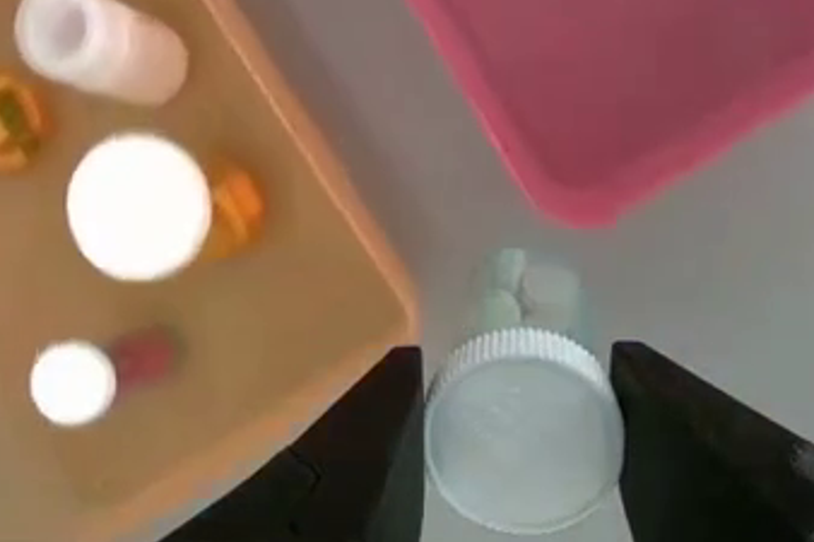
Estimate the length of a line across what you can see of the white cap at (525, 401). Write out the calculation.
Physical size ≈ 2.7 cm
Edges: (525, 328), (525, 533)
Size in pixels = 533 − 328 = 205 px
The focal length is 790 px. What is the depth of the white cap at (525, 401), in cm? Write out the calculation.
Depth = focal length × physical size / size in pixels = 790 × 2.7 / 205 = 10.4 cm
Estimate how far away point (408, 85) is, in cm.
30.3
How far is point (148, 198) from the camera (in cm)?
24.8
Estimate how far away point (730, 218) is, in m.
0.291
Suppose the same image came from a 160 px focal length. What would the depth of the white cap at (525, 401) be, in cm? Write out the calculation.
Depth = focal length × physical size / size in pixels = 160 × 2.7 / 205 = 2.1 cm
